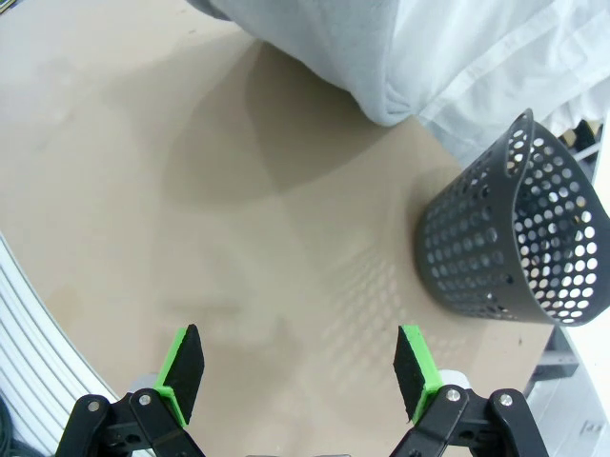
camera-to-pixel (x=318, y=230) distance: 439mm.
Euclidean distance pixel (x=128, y=86) to pixel (x=105, y=288): 283mm.
camera range to pixel (x=117, y=255): 364mm.
estimated depth of pixel (x=577, y=177): 341mm.
pixel (x=31, y=280) distance from lens: 324mm.
camera-nearest of pixel (x=105, y=288) and pixel (x=128, y=86): Pixel (x=105, y=288).
est. distance pixel (x=117, y=255) to pixel (x=318, y=230): 250mm.
